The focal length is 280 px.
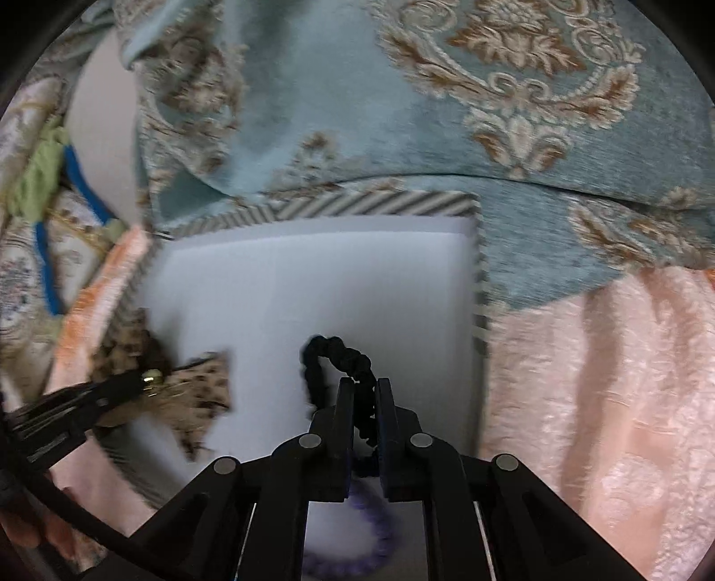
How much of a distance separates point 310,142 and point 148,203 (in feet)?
0.857

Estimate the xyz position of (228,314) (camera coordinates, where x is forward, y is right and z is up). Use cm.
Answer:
(19.3, -10.1, 0.2)

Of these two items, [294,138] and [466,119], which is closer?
[466,119]

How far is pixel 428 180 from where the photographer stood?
181 mm

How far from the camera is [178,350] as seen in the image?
0.626 feet

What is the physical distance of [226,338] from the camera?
7.18 inches

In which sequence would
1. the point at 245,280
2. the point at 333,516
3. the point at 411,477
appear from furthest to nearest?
the point at 245,280 → the point at 333,516 → the point at 411,477

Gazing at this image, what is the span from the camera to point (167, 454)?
0.146 m

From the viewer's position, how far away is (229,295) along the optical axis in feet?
0.667

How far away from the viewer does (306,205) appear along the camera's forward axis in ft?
0.613

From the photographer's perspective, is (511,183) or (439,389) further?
(511,183)

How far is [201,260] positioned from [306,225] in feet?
0.407

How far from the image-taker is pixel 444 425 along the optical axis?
0.120m

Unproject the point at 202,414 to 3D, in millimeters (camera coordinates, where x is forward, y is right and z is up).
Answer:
(151, -104, -64)

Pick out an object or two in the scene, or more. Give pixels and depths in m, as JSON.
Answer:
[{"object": "black scrunchie", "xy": [340, 358], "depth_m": 0.137}]

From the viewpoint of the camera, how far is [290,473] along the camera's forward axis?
2.40 inches

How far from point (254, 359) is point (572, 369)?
0.191 m

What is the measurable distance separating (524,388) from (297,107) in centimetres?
26.8
